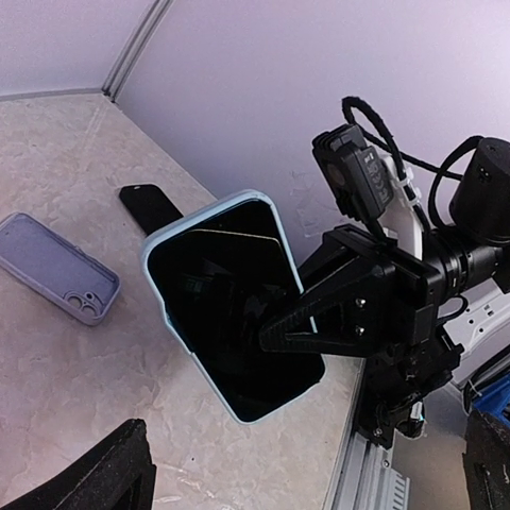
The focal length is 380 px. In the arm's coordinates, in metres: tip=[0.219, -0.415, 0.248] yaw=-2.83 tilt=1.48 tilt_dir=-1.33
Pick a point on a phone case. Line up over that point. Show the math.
Phone case: at (48, 262)
Going straight down, the gripper lands: below the image
Gap right in the image ≈ -0.157 m
Gap up in the image ≈ 0.222 m
Image right, in the arm's axes = (cos(yaw), sin(yaw)) = (cos(-2.83), sin(-2.83)) = (-0.952, -0.307)
Image up, in the arm's axes = (-sin(yaw), cos(yaw)) = (0.307, -0.952)
Move = gap right × image right + gap up × image up = -0.157 × (-0.952, -0.307) + 0.222 × (0.307, -0.952) = (0.218, -0.163) m
New position = tip + move = (0.219, -0.415) + (0.218, -0.163) = (0.437, -0.578) m
Distance to move = √(0.218² + (-0.163)²) = 0.272 m
Lined up before moving (within 0.02 m)? 0.272 ≥ 0.02, so no
